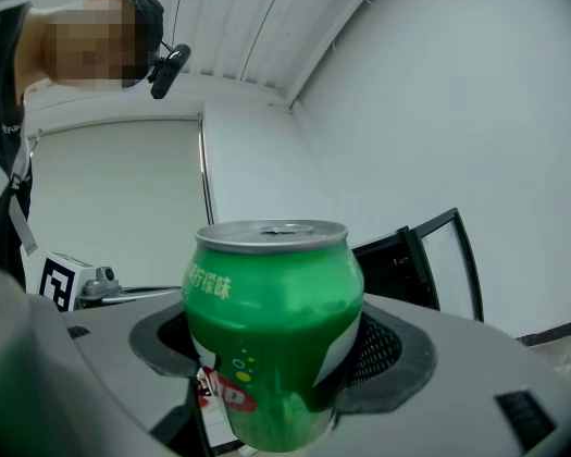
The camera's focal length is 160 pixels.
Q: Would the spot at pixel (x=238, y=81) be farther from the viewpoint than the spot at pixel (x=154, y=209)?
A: yep
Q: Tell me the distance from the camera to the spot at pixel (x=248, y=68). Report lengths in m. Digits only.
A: 1.20
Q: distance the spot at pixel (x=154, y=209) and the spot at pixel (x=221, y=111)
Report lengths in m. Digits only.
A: 1.04
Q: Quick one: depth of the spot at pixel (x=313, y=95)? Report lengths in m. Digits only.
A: 1.40
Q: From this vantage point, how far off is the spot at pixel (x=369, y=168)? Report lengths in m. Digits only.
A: 1.18
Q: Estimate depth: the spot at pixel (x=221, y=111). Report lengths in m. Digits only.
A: 1.22
